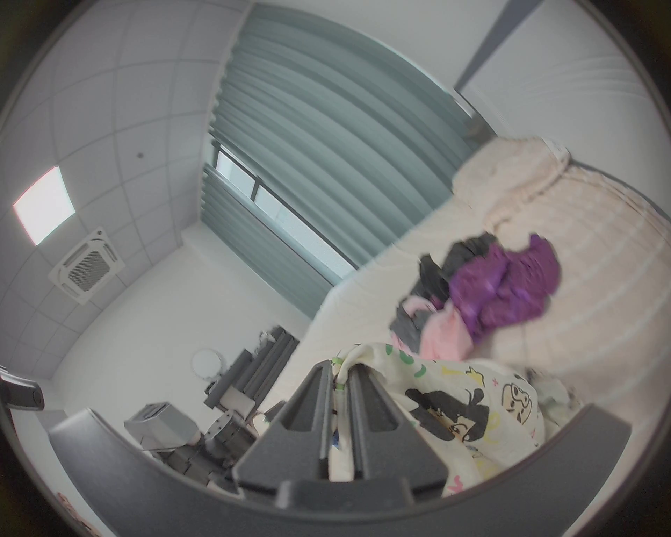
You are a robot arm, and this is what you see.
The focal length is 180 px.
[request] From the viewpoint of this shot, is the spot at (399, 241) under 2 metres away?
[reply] Yes.
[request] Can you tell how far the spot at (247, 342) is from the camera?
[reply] 2.72 metres.
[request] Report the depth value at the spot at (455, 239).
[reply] 0.66 metres.
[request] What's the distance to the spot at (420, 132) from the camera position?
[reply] 1.08 metres.
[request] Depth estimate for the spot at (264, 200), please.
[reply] 2.19 metres.
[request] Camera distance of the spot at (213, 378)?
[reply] 2.19 metres.
